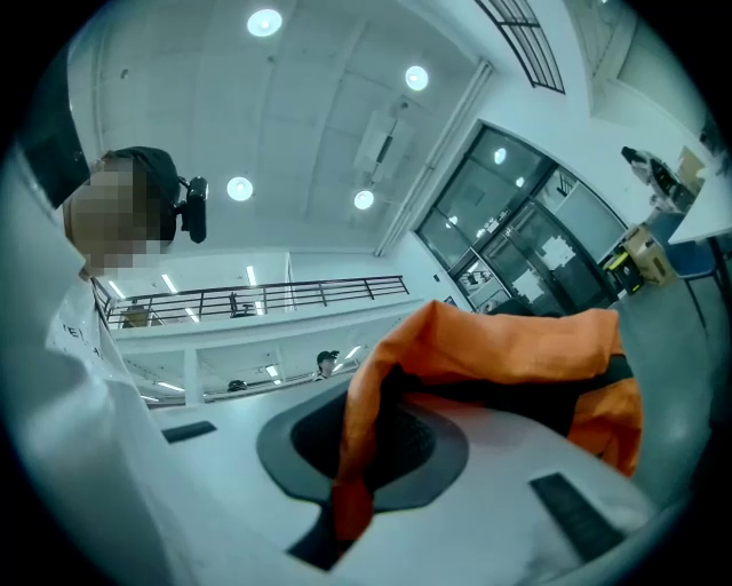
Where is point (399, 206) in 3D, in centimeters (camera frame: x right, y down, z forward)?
(104.2, -270.6, 523.7)

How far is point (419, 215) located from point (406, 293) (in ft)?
7.905

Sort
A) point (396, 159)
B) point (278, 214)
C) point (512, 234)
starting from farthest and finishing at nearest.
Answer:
point (278, 214) → point (396, 159) → point (512, 234)

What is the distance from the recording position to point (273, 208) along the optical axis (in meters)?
4.629

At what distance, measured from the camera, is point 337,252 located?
5589mm

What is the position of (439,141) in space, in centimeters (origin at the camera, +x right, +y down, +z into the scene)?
(177.3, -365.8, 330.6)

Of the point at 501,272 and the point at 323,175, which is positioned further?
the point at 323,175

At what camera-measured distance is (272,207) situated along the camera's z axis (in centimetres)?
457.4

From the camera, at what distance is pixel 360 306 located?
13.457 feet

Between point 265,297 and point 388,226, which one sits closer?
point 265,297

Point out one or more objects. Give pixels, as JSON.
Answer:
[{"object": "orange bag", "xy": [493, 342]}]

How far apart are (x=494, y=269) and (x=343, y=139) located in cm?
499.7

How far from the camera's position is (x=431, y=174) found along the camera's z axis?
4.076 m

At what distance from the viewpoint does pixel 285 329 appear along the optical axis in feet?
10.336

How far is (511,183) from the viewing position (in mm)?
2830

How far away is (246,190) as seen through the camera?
9.766ft

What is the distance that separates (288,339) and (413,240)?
4.383 m

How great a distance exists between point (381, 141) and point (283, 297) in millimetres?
4174
